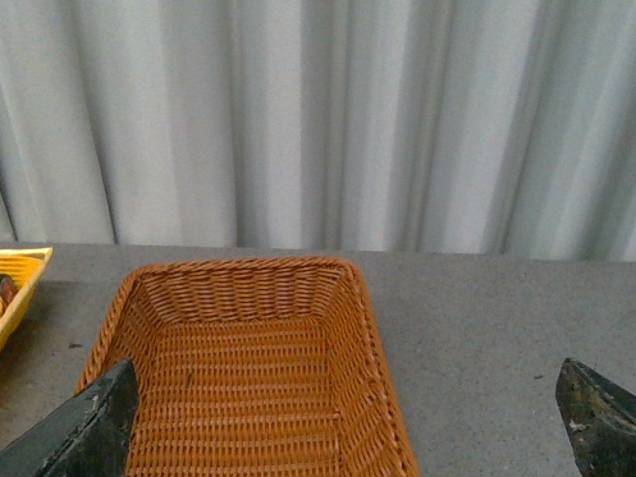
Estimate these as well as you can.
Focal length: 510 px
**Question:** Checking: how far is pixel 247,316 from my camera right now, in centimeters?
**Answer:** About 55.1 cm.

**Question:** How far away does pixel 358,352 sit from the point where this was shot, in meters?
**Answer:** I'd estimate 0.444 m.

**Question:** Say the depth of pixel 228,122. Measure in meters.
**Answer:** 0.648 m, roughly.

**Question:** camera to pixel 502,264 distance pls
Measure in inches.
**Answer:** It's about 27.8 in away.

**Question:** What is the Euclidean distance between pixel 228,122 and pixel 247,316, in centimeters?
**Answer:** The distance is about 25.5 cm.

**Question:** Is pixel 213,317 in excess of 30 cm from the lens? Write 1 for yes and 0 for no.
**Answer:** 1

